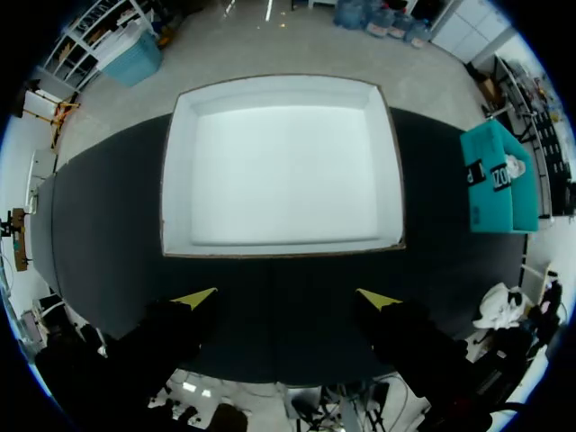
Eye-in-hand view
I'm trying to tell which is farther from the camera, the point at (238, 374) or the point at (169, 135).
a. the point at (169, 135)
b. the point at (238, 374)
b.
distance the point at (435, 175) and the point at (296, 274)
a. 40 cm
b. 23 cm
a.
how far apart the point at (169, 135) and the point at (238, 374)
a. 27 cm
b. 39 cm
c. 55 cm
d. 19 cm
c.
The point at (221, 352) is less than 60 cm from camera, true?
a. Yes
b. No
a.
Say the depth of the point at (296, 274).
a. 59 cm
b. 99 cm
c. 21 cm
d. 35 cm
d.
